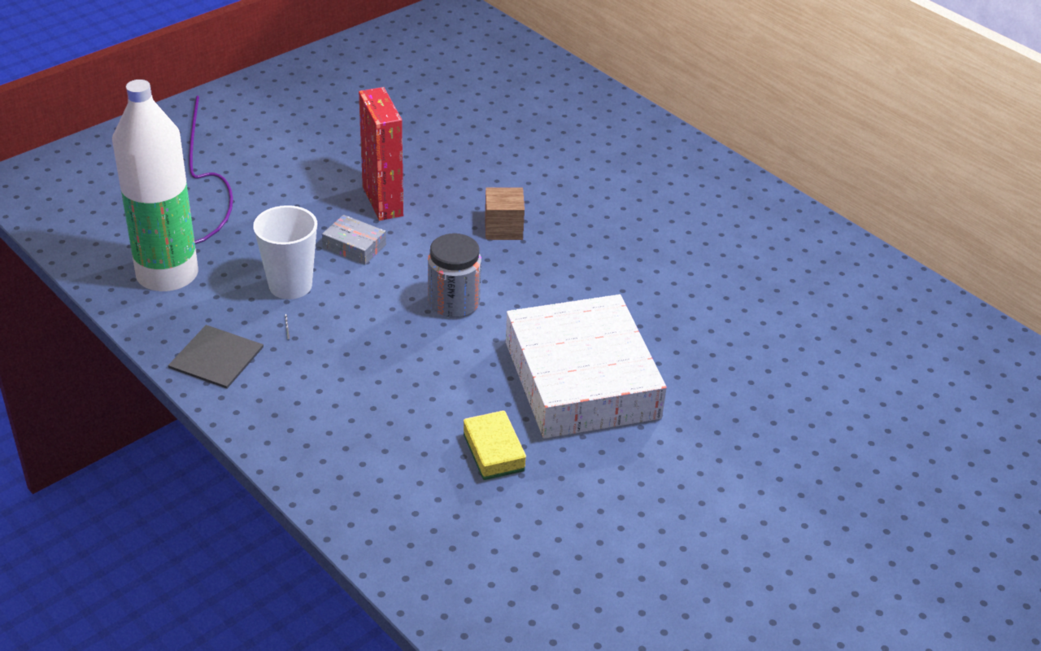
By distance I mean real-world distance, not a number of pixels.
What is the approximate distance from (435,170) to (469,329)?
1.258ft

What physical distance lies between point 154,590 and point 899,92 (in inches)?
59.23

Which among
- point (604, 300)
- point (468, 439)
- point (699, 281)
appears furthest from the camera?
point (699, 281)

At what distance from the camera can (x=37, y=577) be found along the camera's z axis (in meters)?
2.54

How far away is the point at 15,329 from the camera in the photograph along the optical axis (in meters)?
2.46

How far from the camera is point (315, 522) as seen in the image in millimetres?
1736

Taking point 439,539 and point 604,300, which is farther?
point 604,300

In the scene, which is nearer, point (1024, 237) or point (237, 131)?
point (1024, 237)

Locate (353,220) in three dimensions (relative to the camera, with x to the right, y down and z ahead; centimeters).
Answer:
(-24.8, -15.5, 214.1)

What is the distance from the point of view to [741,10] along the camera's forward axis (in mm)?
2224

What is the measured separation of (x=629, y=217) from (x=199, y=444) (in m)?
1.06

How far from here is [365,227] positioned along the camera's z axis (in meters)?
2.13

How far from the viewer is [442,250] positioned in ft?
6.50

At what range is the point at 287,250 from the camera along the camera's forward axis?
1.97m

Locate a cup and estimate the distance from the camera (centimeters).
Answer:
[287, 249], 197.0 centimeters

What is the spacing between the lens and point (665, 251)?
7.087 ft

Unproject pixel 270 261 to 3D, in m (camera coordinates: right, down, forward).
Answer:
(-0.346, -0.088, 1.994)

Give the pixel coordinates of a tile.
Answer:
(215,356)

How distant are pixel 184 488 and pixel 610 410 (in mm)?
1157
